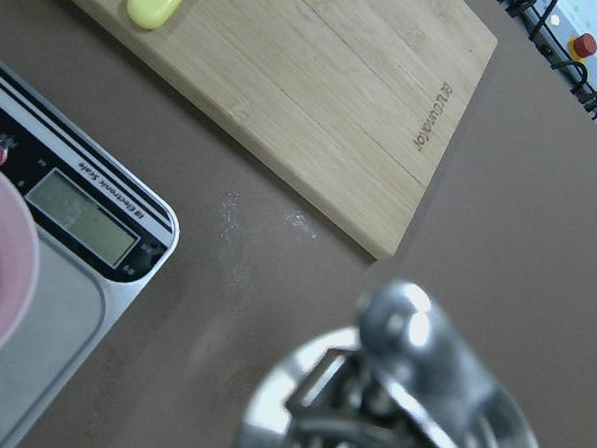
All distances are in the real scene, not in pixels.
**how far apart the spot at (562, 273) and the spot at (393, 202)
Roughly is fine.**
About 8 inches

**how far apart the spot at (151, 205) and the spot at (149, 304)
Roughly is fine.**
About 2 inches

**how far apart the spot at (25, 5) and the spot at (404, 11)
Roughly is fine.**
About 10 inches

